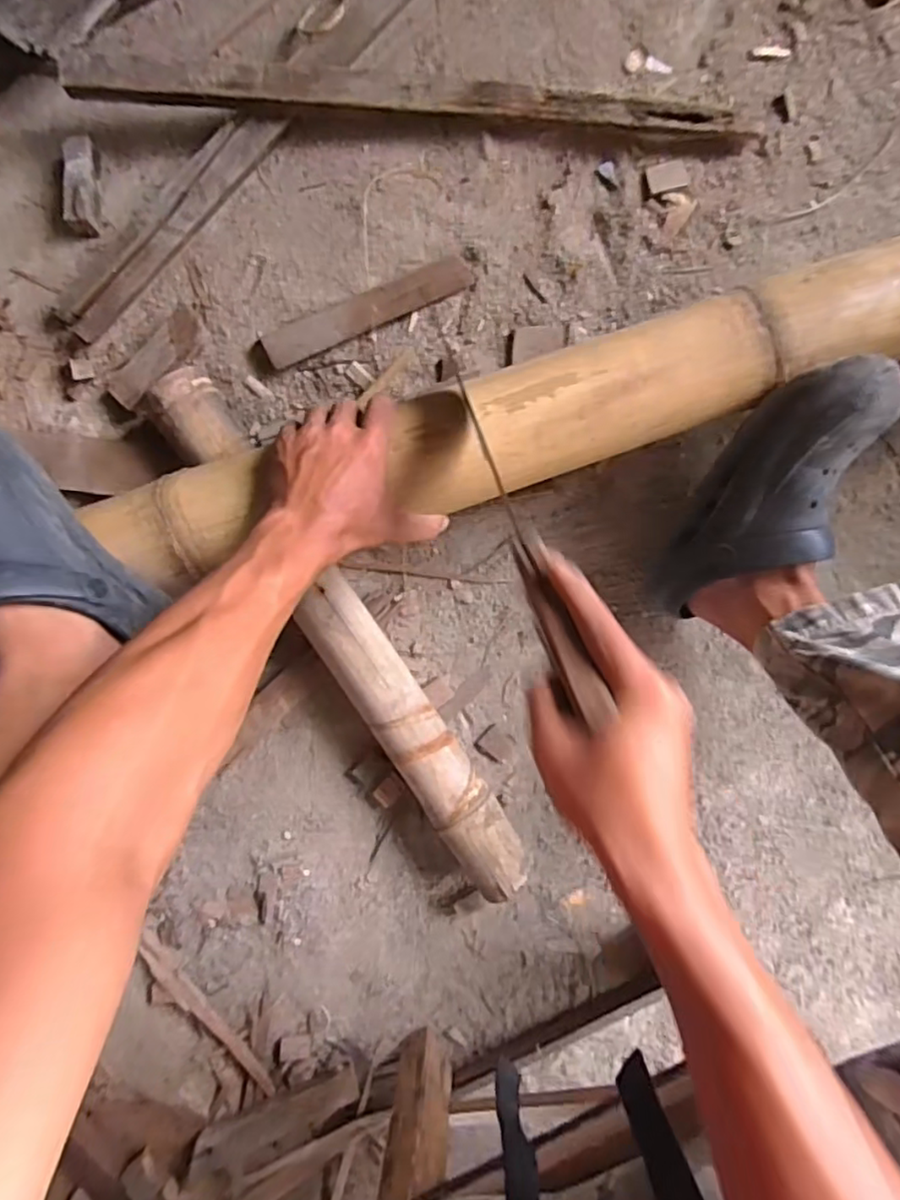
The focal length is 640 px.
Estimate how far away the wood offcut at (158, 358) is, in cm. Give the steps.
Edge pixels: (197, 317), (114, 400)
Actual size ≈ 11.0 cm
Apparent size = √((197 − 114)² + (400 − 317)²) = 117 px
Distance = focal length × actual size / apparent size = 640 × 11.0 / 117 = 60.2 cm
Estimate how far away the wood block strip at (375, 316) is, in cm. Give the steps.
Edge pixels: (260, 357), (469, 264)
Actual size ≈ 22.0 cm
Apparent size = √((469 − 260)² + (357 − 264)²) = 229 px
Distance = focal length × actual size / apparent size = 640 × 22.0 / 229 = 61.5 cm
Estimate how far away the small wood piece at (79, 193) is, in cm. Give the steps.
Edge pixels: (77, 136), (82, 237)
Actual size ≈ 9.4 cm
Apparent size = √((82 − 77)² + (237 − 136)²) = 101 px
Distance = focal length × actual size / apparent size = 640 × 9.4 / 101 = 59.6 cm
